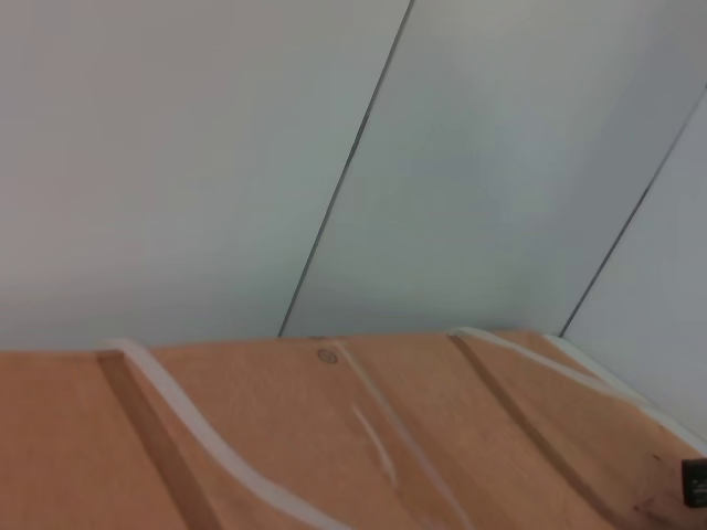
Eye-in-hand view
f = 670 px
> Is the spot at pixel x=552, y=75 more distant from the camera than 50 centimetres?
Yes
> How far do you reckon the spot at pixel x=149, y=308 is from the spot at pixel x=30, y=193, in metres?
0.152 metres
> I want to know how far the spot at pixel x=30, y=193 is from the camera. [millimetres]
512 millimetres
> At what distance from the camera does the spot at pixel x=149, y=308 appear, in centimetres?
61.7 centimetres
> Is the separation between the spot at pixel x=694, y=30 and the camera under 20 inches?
No
